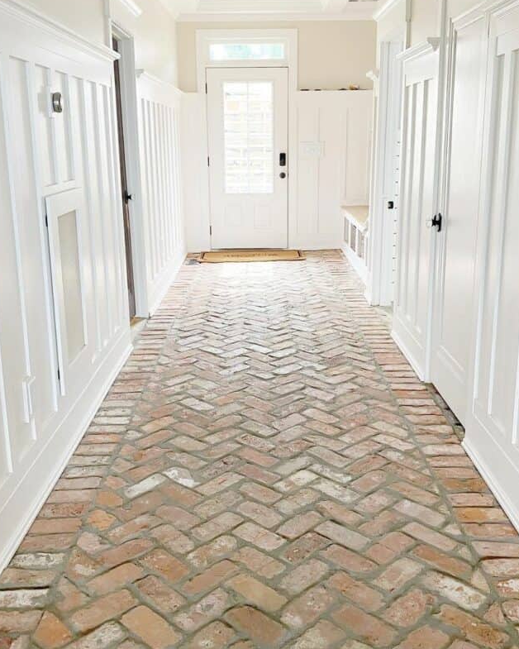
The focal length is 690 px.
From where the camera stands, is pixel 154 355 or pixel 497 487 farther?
pixel 154 355

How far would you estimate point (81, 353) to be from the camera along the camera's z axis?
343 centimetres

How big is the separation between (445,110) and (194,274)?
12.9ft

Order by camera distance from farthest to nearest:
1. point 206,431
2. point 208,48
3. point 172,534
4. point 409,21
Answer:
point 208,48
point 409,21
point 206,431
point 172,534

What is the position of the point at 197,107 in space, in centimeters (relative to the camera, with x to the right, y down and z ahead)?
(-71, -248, 787)

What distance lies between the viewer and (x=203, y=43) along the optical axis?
25.4 feet

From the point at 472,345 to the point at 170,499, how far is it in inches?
57.7

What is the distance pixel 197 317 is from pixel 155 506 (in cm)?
284

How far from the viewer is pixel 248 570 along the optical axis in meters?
2.33

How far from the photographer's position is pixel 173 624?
6.82ft

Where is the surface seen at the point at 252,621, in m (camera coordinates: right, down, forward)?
(-0.02, 0.88, 2.09)

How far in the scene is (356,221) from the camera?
688 centimetres

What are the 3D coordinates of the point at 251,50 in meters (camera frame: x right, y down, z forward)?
(-0.09, -3.13, 7.84)

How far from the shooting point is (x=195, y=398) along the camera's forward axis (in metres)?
3.80

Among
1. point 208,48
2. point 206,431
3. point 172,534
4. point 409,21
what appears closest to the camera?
point 172,534

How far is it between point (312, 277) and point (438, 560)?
4651mm

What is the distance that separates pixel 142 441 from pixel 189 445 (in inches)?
9.3

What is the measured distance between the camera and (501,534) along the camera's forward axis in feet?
8.24

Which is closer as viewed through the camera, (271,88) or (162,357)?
(162,357)

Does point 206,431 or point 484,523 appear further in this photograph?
point 206,431

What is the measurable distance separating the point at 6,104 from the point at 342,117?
603cm

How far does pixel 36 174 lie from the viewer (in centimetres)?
275

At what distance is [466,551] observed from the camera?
2.41 m
